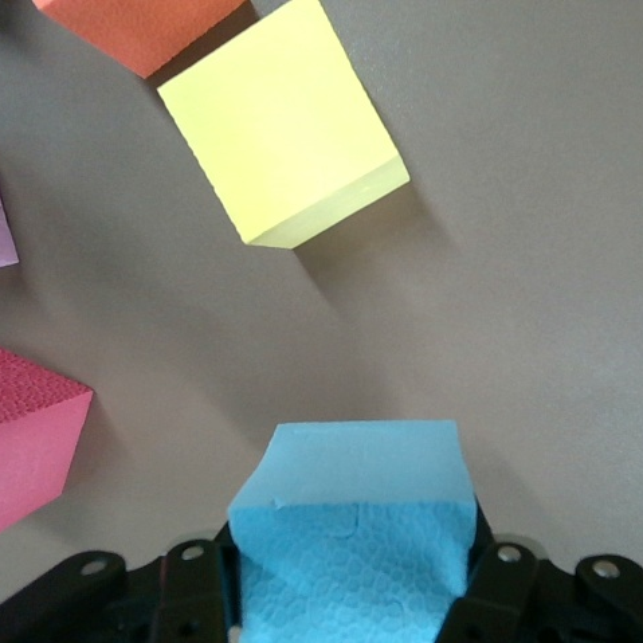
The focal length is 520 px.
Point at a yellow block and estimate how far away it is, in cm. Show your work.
Pixel: (286, 121)
Edge pixels: (205, 173), (361, 85)
Span in pixels = √((361 - 205)² + (173 - 85)²) = 179 px
Real span ≈ 6.1 cm
Distance = focal length × real span / span in pixels = 520 × 6.1 / 179 = 17.7 cm
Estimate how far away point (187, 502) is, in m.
0.258
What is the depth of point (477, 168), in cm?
22.6
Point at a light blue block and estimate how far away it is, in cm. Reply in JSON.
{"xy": [353, 530], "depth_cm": 11.5}
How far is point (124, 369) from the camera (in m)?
0.253
